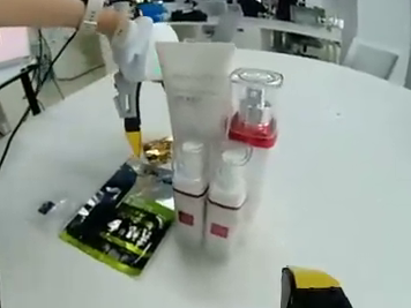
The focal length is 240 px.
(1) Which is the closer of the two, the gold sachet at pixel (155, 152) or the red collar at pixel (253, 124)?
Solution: The red collar
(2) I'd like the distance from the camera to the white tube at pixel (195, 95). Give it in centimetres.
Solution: 18.7 centimetres
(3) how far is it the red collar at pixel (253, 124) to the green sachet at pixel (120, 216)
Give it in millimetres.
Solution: 185 millimetres
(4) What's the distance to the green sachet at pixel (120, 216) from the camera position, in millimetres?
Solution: 266 millimetres
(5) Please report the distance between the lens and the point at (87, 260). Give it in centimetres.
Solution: 21.6 centimetres
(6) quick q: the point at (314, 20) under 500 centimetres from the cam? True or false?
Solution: True
